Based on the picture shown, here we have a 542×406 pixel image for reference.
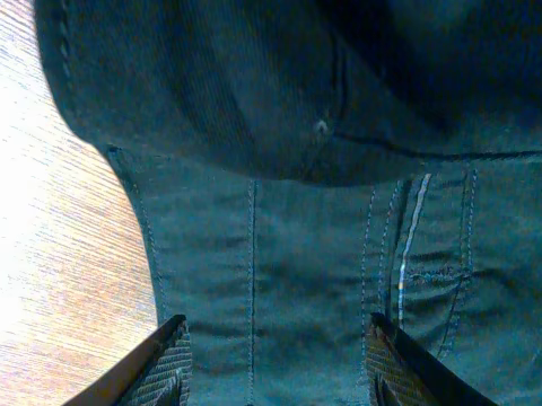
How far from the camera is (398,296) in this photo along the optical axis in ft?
0.579

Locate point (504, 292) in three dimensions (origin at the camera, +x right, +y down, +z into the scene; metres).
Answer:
(0.119, 0.046, 0.182)

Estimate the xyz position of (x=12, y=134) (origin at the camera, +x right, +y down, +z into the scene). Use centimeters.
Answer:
(-9.6, -2.6, 13.9)

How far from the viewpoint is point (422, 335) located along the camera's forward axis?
0.190 metres

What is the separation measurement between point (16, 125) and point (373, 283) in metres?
0.162

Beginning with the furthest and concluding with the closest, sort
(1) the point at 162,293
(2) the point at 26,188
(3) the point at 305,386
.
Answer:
(3) the point at 305,386 → (1) the point at 162,293 → (2) the point at 26,188

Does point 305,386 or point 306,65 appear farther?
point 305,386

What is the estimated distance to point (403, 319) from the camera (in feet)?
0.602

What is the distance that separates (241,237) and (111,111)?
0.071 m

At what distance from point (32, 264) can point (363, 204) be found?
15.0 cm

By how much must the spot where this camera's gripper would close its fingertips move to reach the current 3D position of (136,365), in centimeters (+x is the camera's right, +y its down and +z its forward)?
(-2.6, -0.4, -2.8)

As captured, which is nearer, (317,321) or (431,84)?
(431,84)

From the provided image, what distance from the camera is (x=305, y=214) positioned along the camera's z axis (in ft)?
0.512

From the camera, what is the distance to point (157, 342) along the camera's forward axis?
3.01 inches

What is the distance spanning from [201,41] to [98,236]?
95mm

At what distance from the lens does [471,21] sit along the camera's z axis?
127 millimetres

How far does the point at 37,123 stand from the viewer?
0.137m

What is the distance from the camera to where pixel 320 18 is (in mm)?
123

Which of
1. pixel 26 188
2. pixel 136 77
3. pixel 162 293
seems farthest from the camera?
pixel 162 293

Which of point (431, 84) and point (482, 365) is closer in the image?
point (431, 84)

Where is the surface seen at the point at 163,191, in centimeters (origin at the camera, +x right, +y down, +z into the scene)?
(-4.4, -0.5, 15.2)

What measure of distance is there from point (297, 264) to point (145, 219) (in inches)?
2.74

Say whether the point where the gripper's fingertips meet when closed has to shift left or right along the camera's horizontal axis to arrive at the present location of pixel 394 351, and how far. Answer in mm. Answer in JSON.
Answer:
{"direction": "right", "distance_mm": 23}

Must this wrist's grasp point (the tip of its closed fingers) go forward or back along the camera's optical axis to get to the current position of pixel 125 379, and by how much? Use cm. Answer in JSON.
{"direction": "back", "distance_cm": 3.3}

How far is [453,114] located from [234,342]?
5.69 inches

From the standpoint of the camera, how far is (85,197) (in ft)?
0.503

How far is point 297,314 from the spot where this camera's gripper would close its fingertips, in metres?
0.089
